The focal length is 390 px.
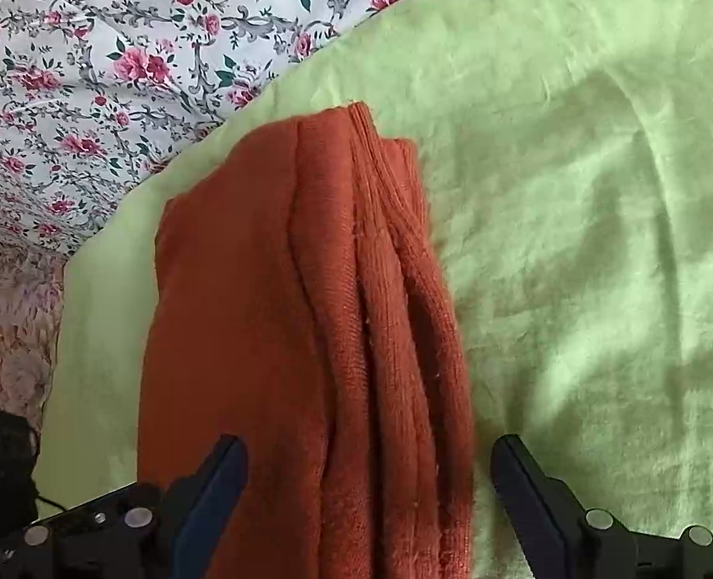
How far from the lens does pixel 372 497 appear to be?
0.325 feet

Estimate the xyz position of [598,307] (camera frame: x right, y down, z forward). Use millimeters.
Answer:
(71, 4, 98)

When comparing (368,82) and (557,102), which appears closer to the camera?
(557,102)

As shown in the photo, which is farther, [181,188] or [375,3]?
[181,188]

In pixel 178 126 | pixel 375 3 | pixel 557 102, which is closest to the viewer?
pixel 557 102

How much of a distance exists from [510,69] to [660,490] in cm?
16.6

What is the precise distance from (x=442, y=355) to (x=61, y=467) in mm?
663

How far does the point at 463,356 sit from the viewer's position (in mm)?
123

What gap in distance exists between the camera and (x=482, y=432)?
0.111 meters

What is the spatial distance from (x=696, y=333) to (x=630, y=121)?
0.075 m

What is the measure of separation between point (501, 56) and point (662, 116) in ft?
0.248

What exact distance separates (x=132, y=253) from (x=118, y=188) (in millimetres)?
100

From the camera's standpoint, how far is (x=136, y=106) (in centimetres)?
28.6

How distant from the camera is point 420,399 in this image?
10.9cm

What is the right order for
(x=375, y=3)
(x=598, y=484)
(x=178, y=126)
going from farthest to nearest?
(x=178, y=126) → (x=375, y=3) → (x=598, y=484)

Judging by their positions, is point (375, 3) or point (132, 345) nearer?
point (375, 3)

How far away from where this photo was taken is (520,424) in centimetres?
10.5

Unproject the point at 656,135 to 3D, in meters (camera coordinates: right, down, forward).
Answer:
(0.099, -0.056, 0.095)

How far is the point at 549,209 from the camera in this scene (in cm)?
11.4

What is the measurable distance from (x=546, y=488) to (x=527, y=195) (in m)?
0.092

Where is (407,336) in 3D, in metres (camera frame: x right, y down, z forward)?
(0.015, 0.014, 0.117)

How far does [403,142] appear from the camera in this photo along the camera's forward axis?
15.4 cm

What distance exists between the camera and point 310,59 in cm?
20.6
